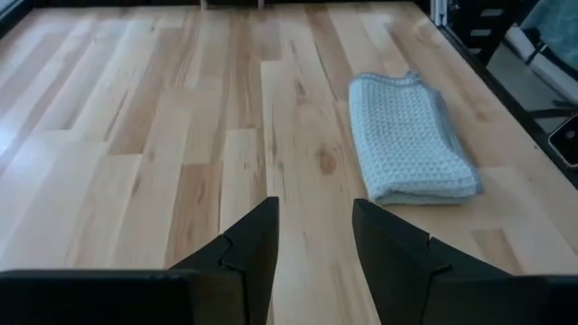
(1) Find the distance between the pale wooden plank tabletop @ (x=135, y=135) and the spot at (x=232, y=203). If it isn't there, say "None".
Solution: They're about 15.4 cm apart.
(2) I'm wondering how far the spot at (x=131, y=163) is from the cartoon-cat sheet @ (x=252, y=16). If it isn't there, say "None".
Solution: None
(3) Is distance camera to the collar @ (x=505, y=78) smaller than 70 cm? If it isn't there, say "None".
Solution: None
